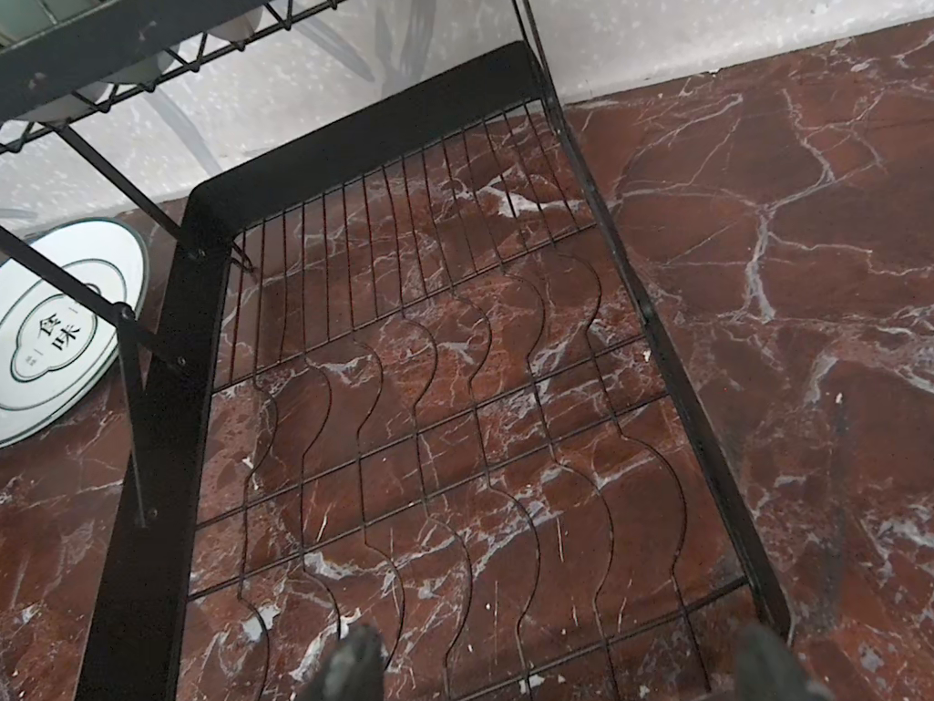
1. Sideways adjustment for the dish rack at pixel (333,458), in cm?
13.9 centimetres to the left.
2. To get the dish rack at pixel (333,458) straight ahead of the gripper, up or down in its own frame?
Down.
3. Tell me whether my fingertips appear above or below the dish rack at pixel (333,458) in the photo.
Below.
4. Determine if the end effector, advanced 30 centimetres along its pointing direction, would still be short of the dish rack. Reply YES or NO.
NO.
